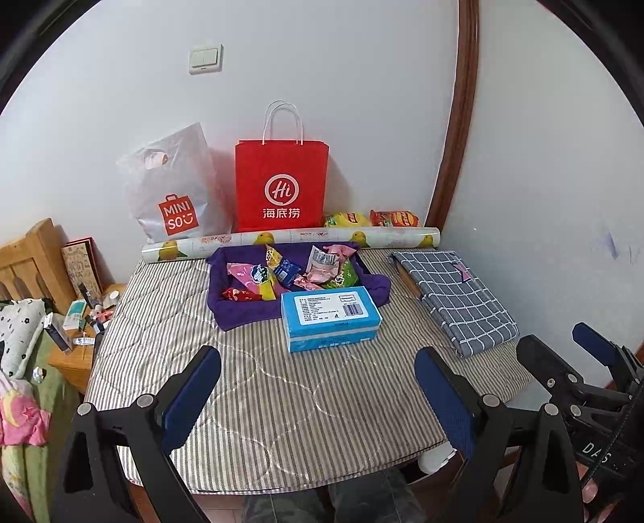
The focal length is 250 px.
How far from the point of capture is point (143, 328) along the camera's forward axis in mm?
384

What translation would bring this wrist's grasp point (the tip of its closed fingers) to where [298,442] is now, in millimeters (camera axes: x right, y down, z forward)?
(-25, 180, 143)

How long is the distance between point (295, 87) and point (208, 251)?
1.606ft

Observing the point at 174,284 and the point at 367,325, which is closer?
the point at 367,325

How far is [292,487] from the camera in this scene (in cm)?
22.5

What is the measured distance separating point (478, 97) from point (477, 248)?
52.4cm

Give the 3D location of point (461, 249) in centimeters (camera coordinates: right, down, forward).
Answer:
(50.9, -10.5, 76.0)

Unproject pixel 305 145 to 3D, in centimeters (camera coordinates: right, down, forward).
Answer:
(-2.8, -31.3, 52.2)

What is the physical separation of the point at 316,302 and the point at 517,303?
0.589 meters

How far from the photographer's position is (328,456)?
0.260m

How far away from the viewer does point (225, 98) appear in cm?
48.3

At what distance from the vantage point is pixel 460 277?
0.578 m

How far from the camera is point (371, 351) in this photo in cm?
40.6

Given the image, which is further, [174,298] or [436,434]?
[174,298]

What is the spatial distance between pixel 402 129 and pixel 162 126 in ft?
2.317

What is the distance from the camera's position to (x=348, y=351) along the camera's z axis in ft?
1.329

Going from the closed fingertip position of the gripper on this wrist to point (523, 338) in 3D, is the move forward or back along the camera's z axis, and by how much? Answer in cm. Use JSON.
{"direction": "back", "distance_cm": 2.3}

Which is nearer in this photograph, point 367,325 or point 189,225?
point 367,325

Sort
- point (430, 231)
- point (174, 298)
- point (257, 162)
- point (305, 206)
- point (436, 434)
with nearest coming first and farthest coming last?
point (436, 434)
point (174, 298)
point (257, 162)
point (305, 206)
point (430, 231)

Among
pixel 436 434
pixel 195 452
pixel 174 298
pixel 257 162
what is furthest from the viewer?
pixel 257 162

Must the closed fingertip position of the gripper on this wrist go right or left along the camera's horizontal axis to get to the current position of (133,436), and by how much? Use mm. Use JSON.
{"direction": "left", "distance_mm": 55}

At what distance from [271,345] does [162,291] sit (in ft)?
0.946

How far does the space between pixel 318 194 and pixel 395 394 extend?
0.491 meters

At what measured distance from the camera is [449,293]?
51.8 cm

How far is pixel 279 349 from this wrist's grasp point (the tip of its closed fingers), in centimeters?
28.4

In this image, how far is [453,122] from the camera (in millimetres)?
619

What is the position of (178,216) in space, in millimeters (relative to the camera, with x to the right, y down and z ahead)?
(-339, -153, 523)
